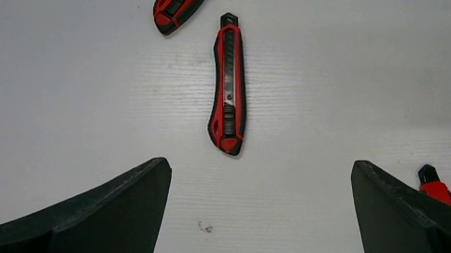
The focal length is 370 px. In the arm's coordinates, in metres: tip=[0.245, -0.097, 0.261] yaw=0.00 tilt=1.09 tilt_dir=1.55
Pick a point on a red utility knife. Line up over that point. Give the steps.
Red utility knife: pixel (176, 5)
Where the gripper would land: (260, 189)
Gap right in the image: about -0.097 m
Gap up in the image: about 0.202 m
Image right, in the arm's axes = (cos(yaw), sin(yaw)) = (cos(0.00), sin(0.00)) = (1.000, 0.000)
Image up, in the arm's axes = (-sin(yaw), cos(yaw)) = (0.000, 1.000)
Move = gap right * image right + gap up * image up = -0.097 * (1.000, 0.000) + 0.202 * (0.000, 1.000) = (-0.097, 0.202) m
Goal = tip + move = (0.245, -0.097) + (-0.097, 0.202) = (0.148, 0.105) m
Length of the move = sqrt((-0.097)^2 + 0.202^2) = 0.224 m
Lined up already (within 0.02 m)? 0.224 >= 0.02, so no
